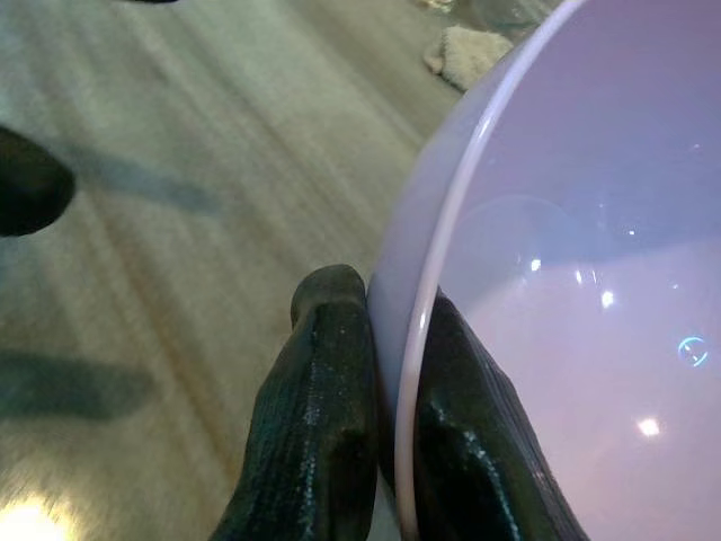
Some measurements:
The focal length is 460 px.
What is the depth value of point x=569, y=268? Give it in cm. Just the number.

14.0

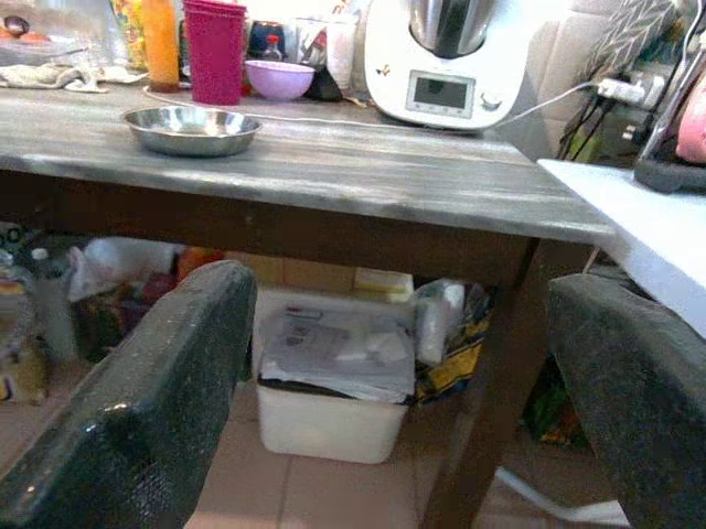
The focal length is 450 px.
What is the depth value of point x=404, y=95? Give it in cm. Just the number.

79.2

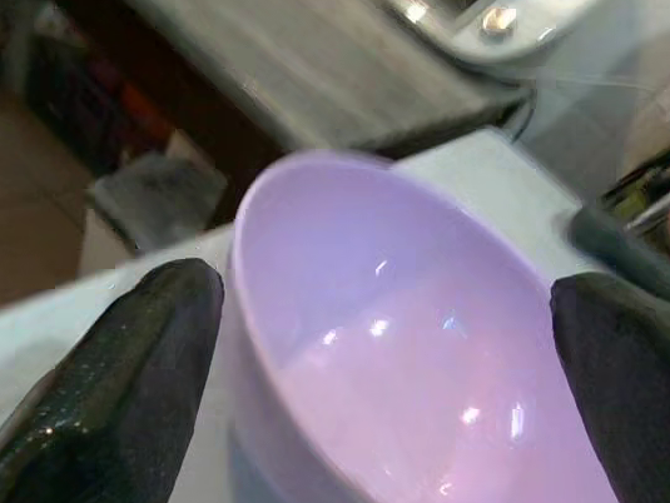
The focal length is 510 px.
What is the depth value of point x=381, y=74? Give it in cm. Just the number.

50.2

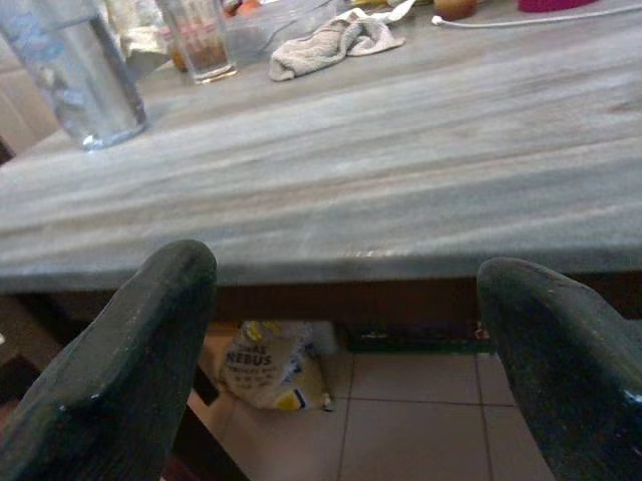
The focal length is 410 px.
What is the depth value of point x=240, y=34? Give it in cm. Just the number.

51.7

